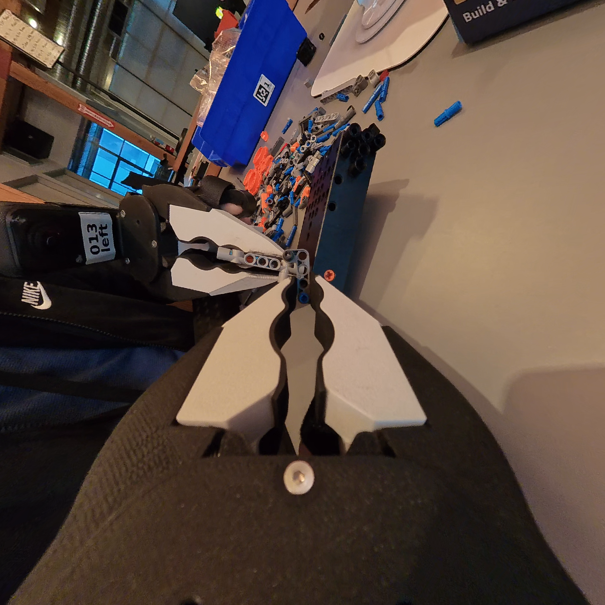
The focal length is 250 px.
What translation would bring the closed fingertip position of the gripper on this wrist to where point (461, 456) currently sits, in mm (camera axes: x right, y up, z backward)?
(35, -49, 96)

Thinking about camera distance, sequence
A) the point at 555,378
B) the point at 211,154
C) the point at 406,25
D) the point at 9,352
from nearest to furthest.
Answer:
the point at 555,378 → the point at 406,25 → the point at 9,352 → the point at 211,154

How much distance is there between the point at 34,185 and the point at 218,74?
514.1 cm

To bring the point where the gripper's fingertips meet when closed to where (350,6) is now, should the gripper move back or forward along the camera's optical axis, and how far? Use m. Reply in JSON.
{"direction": "forward", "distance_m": 0.208}

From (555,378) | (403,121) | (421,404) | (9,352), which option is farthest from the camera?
(9,352)

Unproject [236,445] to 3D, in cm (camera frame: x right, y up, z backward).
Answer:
(-1.5, -3.2, -5.8)

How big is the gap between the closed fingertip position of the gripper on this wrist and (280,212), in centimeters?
18.9

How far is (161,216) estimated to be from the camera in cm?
20.5

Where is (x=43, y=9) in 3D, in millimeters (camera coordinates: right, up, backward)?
(-3181, 3603, -3122)

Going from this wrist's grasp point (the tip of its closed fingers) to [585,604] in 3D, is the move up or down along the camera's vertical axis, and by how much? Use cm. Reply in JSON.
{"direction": "down", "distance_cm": 6.2}

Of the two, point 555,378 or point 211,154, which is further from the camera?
point 211,154

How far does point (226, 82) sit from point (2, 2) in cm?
531.5

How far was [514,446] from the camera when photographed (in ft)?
0.309

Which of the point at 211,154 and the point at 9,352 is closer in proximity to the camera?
the point at 9,352

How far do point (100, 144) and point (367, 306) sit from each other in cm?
690.3

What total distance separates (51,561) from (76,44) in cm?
703.1

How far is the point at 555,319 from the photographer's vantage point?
0.096 meters

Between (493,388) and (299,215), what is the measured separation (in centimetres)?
23.9

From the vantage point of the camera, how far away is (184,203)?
7.45 inches

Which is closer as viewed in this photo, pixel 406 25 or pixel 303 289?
pixel 303 289

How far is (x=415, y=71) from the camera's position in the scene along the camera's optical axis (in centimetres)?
20.5

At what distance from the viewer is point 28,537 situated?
0.184m

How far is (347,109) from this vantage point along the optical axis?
267mm

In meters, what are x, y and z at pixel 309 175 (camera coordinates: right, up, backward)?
(0.008, 0.143, -0.285)

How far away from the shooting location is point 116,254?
22.4 centimetres

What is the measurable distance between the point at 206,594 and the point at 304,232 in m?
0.170

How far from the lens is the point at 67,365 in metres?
0.275
